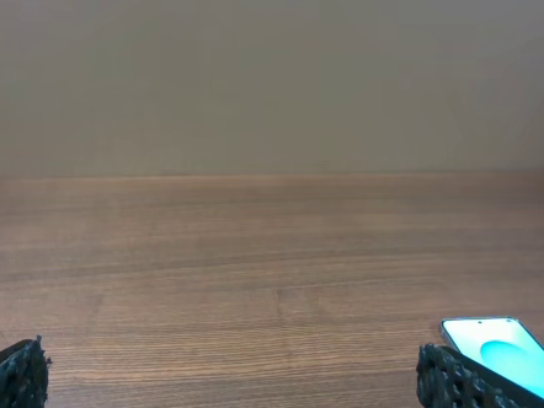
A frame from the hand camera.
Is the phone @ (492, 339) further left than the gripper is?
no
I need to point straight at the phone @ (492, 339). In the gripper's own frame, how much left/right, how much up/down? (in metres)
It's 0.206 metres right and 0.156 metres down in the gripper's frame.
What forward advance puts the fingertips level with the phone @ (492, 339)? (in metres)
About 0.177 metres, forward only.
